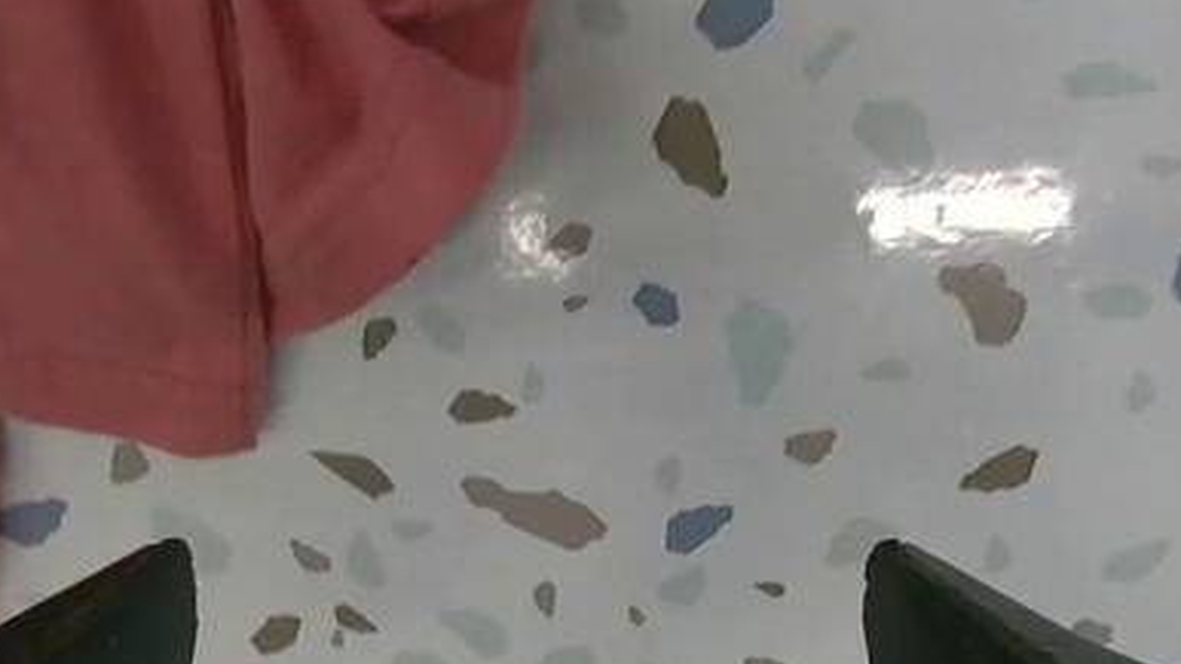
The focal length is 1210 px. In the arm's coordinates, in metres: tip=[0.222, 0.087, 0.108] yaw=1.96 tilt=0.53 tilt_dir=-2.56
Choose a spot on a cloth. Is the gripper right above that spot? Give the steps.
Cloth: at (29, 44)
Spot straight below the gripper: (586, 351)
Gap right in the picture ≈ -0.077 m
Gap up in the picture ≈ 0.061 m
Picture right, in the arm's axes = (cos(yaw), sin(yaw)) = (cos(1.96), sin(1.96)) = (-0.379, 0.925)
Picture up, in the arm's axes = (-sin(yaw), cos(yaw)) = (-0.925, -0.379)
Move = gap right × picture right + gap up × picture up = -0.077 × (-0.379, 0.925) + 0.061 × (-0.925, -0.379) = (-0.027, -0.094) m
Target = tip + move = (0.222, 0.087) + (-0.027, -0.094) = (0.195, -0.007) m
Length of the move = √((-0.027)² + (-0.094)²) = 0.098 m
Lined up (within 0.02 m)? 0.098 ≥ 0.02, so no
